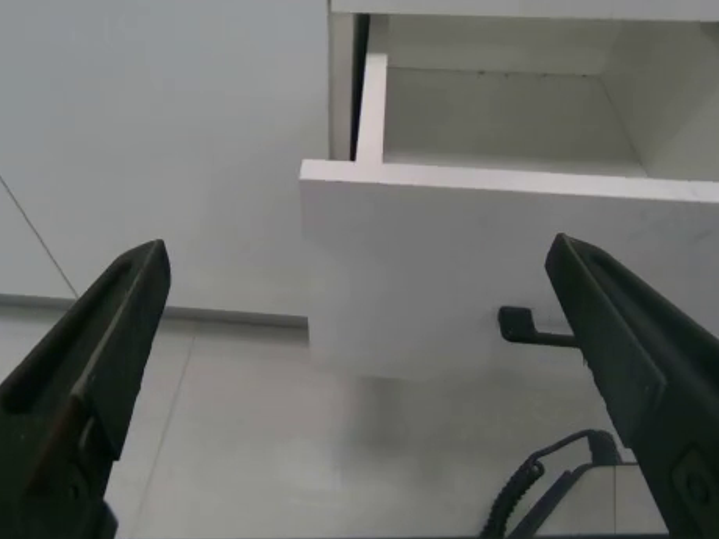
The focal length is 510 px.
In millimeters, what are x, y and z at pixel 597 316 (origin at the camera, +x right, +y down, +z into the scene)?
(50, 10, 112)

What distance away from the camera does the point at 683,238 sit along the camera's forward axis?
0.934 feet

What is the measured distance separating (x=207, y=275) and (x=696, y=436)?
22.94 inches

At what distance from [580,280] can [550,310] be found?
0.228 metres

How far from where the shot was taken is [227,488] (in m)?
0.618

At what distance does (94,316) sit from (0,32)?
0.435 metres

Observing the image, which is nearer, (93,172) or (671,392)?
(671,392)

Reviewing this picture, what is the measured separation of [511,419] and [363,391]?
20.3 centimetres

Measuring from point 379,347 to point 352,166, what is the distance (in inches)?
5.99

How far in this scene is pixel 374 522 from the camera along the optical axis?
0.605 metres

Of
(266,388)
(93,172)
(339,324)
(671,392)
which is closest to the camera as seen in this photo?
(671,392)

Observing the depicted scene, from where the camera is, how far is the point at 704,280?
30.7cm

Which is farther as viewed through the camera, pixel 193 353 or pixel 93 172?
pixel 193 353

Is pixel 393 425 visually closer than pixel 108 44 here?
No

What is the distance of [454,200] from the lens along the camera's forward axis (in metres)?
0.276

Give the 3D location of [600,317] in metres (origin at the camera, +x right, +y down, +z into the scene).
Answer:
(0.050, 0.010, 0.110)

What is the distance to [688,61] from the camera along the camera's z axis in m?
0.508

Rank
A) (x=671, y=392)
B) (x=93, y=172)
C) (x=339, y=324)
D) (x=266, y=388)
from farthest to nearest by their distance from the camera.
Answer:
(x=266, y=388) > (x=93, y=172) > (x=339, y=324) > (x=671, y=392)

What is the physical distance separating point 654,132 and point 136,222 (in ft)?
1.844

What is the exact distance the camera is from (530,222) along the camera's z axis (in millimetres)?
284

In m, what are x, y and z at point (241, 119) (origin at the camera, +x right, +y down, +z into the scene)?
(-0.106, -0.134, 0.449)

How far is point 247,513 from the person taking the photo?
60.1 centimetres

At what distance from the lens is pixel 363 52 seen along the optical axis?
17.13 inches
